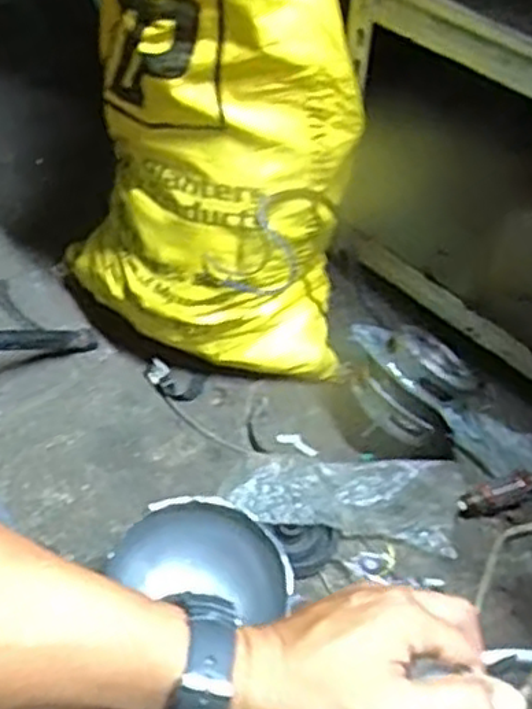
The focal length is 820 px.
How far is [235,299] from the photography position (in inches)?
37.12

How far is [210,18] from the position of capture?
0.751 m

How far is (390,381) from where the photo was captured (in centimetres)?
90.4

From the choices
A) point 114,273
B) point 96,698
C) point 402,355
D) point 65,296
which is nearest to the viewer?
point 96,698

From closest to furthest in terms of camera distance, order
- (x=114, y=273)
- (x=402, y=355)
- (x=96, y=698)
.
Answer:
(x=96, y=698)
(x=402, y=355)
(x=114, y=273)

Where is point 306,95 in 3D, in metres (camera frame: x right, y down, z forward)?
(0.042, -0.268, 0.837)

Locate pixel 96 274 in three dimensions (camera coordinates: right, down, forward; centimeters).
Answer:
(-21.5, -10.1, 101.9)

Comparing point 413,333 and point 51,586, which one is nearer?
point 51,586

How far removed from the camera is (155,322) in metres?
0.978

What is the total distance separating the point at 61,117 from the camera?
1378mm

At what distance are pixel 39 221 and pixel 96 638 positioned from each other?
1.067 metres

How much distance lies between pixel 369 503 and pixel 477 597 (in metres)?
0.139

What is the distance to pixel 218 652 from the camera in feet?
1.168

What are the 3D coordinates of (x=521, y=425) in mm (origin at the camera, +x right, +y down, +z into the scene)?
(302, 83, 1004)

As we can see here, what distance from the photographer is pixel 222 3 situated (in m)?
0.728

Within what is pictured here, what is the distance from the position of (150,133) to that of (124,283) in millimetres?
202

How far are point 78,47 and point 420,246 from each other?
2.415 feet

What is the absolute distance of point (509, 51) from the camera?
784 millimetres

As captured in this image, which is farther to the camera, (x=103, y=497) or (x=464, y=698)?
(x=103, y=497)

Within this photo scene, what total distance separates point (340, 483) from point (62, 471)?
0.319 m

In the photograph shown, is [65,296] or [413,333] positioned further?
[65,296]

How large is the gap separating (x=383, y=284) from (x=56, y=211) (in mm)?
558

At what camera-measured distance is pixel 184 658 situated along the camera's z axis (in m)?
0.350
